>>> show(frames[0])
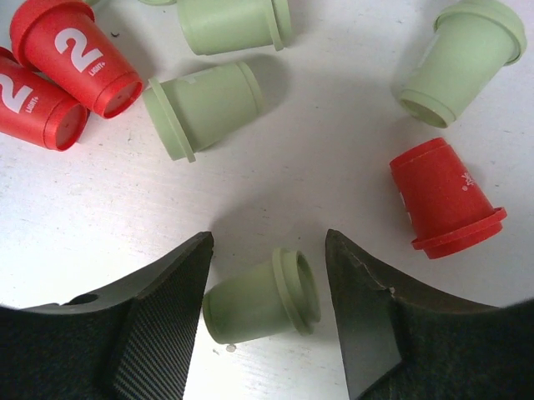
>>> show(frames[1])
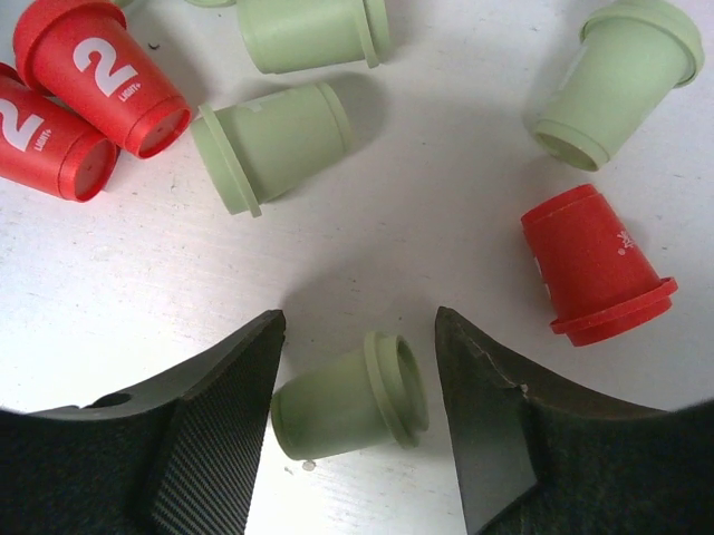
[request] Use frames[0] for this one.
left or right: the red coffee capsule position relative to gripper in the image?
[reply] Right.
